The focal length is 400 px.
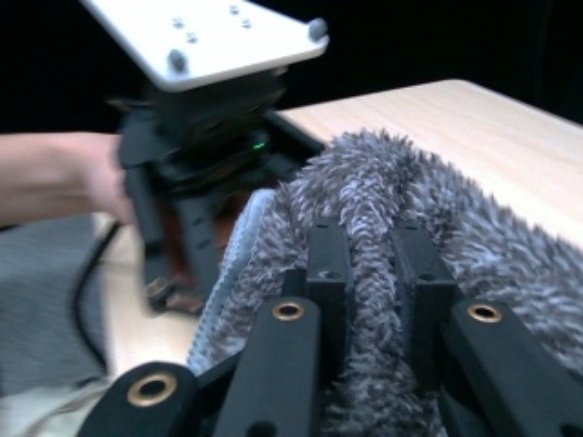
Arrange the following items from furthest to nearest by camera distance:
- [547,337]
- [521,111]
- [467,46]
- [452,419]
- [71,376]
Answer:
[467,46]
[71,376]
[521,111]
[547,337]
[452,419]

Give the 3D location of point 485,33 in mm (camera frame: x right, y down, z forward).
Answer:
(618, -590, 1208)

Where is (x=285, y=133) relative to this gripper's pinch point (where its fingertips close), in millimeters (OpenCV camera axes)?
(-21, -47, 79)

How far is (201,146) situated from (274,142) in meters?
0.038

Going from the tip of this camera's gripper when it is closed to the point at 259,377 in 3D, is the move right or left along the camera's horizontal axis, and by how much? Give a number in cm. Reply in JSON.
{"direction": "left", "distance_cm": 2.2}

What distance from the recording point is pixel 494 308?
0.067 m

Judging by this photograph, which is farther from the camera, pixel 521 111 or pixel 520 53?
pixel 520 53

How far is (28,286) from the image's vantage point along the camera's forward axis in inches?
52.43

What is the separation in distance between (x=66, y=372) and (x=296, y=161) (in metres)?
1.137

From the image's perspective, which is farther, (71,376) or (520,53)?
(520,53)

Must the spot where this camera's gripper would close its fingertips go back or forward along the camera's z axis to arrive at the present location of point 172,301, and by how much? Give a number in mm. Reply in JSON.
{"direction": "forward", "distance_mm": 37}

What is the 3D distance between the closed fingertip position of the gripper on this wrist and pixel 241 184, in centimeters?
8.9

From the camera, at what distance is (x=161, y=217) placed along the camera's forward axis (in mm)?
171

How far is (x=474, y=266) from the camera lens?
9.2cm

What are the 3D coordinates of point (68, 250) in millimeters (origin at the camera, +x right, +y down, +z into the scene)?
(-787, 113, 1467)

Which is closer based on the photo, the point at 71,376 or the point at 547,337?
the point at 547,337

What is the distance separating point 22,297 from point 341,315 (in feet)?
4.918

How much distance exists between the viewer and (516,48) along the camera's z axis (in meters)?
1.321

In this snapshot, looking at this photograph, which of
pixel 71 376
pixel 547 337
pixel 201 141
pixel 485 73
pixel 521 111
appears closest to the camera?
pixel 547 337

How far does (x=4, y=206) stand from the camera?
10.61 inches

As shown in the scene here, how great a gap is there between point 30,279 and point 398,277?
5.100 feet

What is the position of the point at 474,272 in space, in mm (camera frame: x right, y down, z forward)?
(44, 13, 92)

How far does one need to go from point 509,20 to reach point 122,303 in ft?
4.730

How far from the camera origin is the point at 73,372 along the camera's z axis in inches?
42.10

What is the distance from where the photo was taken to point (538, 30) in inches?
50.40

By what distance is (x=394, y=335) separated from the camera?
79 mm

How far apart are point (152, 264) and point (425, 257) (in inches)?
4.15
